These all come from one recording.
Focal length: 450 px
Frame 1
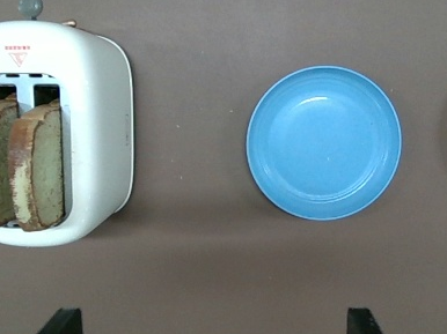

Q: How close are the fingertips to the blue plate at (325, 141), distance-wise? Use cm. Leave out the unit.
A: 44.9
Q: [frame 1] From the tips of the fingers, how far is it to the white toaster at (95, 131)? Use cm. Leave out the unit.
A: 31.9
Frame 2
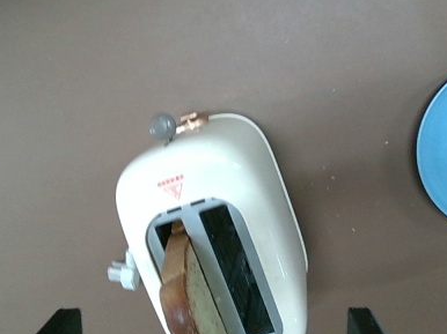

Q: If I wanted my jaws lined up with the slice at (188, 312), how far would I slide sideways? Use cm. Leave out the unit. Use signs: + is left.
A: 3.1
